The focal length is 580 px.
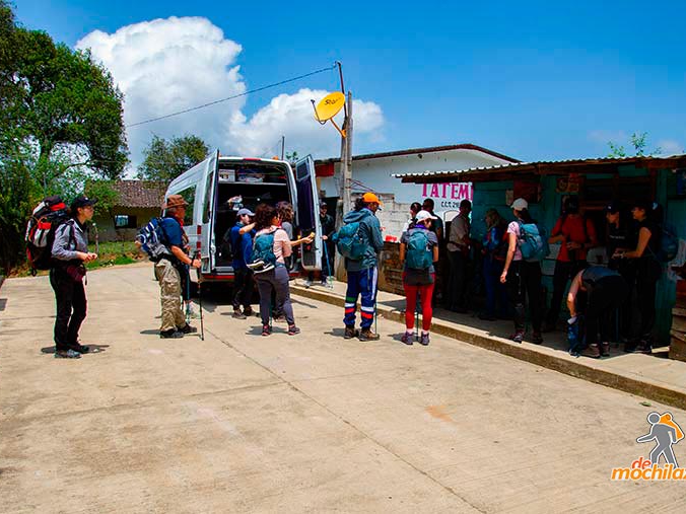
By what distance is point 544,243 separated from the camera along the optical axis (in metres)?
6.94

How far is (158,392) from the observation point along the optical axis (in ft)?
17.0

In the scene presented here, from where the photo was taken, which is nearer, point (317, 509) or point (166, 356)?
point (317, 509)

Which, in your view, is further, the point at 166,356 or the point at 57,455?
the point at 166,356

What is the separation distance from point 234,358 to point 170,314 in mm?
1396

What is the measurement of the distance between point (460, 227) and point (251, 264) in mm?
3464

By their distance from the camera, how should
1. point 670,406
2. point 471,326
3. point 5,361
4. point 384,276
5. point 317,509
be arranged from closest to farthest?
point 317,509 → point 670,406 → point 5,361 → point 471,326 → point 384,276

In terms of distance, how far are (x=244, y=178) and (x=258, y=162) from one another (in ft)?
2.19

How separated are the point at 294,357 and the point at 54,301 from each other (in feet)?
21.9

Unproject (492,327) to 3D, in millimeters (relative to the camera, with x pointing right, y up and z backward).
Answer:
(2119, -1005, -8105)

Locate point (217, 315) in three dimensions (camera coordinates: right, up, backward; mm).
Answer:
(-2037, -957, -9413)

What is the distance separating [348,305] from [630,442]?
404 centimetres

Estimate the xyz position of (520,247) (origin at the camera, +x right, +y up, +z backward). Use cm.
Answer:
(214, 11, -692)

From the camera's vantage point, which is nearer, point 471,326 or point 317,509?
point 317,509

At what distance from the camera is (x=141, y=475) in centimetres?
354

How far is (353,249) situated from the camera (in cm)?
721

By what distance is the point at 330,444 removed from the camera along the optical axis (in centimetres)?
407

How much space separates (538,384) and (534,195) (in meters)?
3.84

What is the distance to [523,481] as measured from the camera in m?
3.56

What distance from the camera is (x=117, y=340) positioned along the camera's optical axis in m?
7.38

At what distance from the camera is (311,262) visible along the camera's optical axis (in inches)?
403

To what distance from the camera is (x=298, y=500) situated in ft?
10.7

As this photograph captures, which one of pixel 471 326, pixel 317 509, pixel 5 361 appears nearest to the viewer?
pixel 317 509
